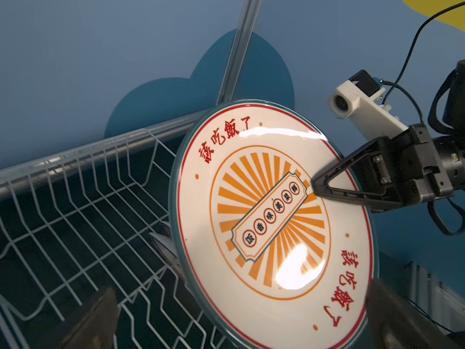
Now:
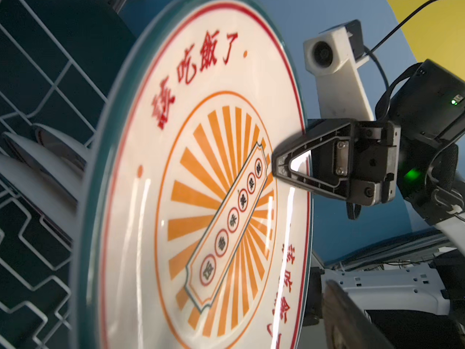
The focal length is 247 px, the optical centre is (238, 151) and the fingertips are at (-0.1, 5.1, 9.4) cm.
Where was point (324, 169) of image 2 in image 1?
[372, 184]
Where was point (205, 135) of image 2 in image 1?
[239, 167]
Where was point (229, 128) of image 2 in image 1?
[258, 164]
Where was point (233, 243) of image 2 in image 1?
[273, 230]
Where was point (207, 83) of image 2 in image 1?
[235, 143]
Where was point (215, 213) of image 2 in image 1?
[251, 207]
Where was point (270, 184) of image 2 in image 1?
[313, 201]
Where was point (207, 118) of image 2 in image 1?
[239, 159]
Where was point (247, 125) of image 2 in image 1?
[276, 162]
